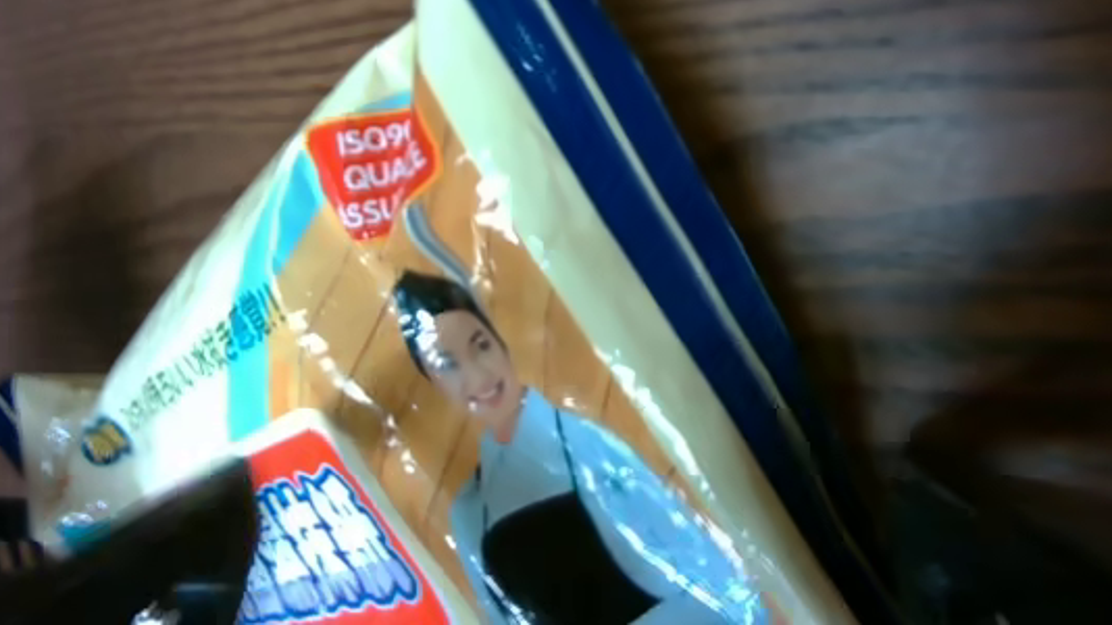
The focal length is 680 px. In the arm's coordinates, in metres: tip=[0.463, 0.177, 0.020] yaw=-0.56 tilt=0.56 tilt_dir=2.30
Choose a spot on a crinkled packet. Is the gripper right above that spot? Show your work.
Crinkled packet: at (467, 303)
Spot straight below the gripper: (575, 489)
Offset right in the image ~ -0.018 m
Offset up in the image ~ 0.024 m
Image right, in the arm's axes = (cos(yaw), sin(yaw)) = (cos(-0.56), sin(-0.56)) = (0.847, -0.531)
Image up, in the arm's axes = (-sin(yaw), cos(yaw)) = (0.531, 0.847)
Move = offset right * image right + offset up * image up = -0.018 * (0.847, -0.531) + 0.024 * (0.531, 0.847) = (-0.003, 0.030) m
Goal = tip + move = (0.463, 0.177) + (-0.003, 0.030) = (0.460, 0.207) m
Length of the move = sqrt((-0.003)**2 + 0.030**2) = 0.030 m
Lined up (within 0.02 m)? 0.030 >= 0.02, so no
